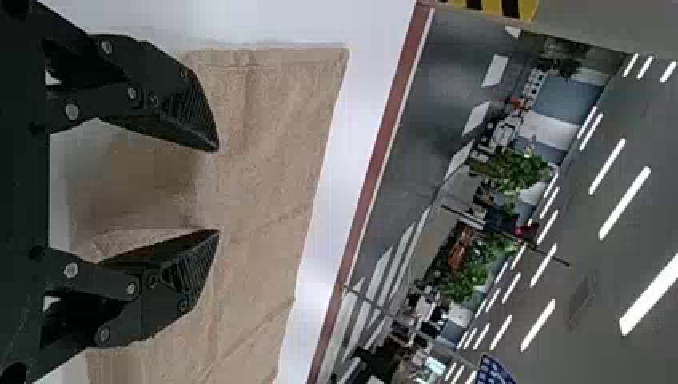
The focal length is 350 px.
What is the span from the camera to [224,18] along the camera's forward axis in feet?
0.886

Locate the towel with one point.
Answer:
[272,160]

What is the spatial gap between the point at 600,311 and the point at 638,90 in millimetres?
6150

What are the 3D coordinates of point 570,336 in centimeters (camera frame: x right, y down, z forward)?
(329.8, 209.1, 490.0)

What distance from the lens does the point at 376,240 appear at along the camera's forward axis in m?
4.379

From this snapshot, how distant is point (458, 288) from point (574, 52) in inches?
375.83

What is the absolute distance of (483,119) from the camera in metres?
8.175

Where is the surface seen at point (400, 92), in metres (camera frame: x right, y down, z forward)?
(0.512, -0.824, 2.892)

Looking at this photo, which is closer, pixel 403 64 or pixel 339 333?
pixel 403 64

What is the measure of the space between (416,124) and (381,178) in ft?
2.478

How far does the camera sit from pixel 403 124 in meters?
3.318

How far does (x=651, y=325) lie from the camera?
3211 mm

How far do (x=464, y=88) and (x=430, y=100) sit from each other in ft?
5.250

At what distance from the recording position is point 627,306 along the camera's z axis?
3.821m

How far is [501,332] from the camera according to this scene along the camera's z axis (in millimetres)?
9324

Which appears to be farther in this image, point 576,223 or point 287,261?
point 576,223

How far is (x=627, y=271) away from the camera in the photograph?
13.726 feet

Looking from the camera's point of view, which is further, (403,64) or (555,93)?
(555,93)
